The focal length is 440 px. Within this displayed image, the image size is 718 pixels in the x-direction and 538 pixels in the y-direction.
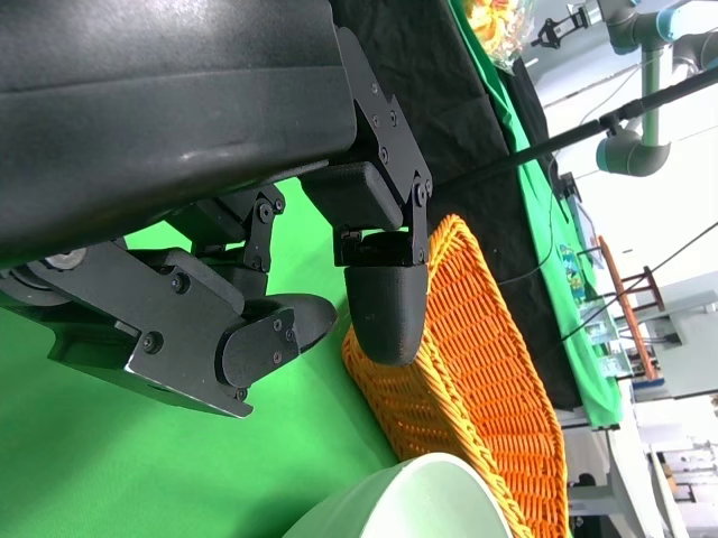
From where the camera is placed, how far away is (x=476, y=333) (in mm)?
447

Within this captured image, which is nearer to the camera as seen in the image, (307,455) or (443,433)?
(307,455)

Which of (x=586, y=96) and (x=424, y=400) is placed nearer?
(x=424, y=400)

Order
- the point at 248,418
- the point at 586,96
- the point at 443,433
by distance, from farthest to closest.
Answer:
the point at 586,96 → the point at 443,433 → the point at 248,418

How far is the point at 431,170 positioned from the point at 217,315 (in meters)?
0.84

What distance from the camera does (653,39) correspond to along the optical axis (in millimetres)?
1181

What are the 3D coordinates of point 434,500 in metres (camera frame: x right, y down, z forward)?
(0.040, 0.138, 0.263)

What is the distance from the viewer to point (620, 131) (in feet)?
4.80

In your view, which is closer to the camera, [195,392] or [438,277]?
[195,392]

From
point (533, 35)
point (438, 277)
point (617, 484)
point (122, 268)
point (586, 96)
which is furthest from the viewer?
point (586, 96)

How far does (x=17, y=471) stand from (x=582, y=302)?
1.02 meters

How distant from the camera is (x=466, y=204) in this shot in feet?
2.94

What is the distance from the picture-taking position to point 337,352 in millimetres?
330

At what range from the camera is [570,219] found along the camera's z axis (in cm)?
142.1

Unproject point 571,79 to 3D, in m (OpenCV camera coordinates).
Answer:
(0.846, -0.792, 1.811)

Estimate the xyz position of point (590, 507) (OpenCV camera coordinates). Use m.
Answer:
(0.633, 0.674, 1.236)

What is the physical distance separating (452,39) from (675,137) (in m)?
1.64

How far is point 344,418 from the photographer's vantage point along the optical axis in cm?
31.3

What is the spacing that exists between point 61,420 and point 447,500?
0.21m

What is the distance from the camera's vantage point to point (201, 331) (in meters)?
0.09

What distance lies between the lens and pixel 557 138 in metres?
0.76

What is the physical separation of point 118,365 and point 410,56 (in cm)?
83.9

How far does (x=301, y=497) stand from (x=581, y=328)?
2.803ft
